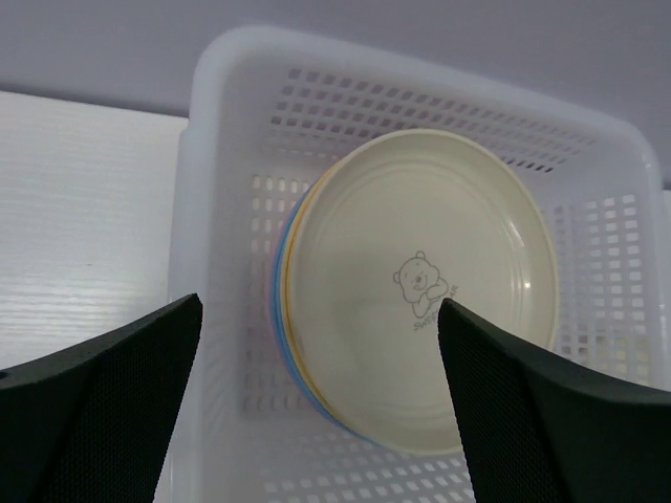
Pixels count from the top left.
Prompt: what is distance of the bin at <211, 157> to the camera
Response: Maybe 0.199 m.

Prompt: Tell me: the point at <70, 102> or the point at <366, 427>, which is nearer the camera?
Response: The point at <366, 427> is in front.

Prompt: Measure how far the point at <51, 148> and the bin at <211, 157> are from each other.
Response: ~0.139 m

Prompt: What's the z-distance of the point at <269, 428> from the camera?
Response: Estimated at 0.285 m.

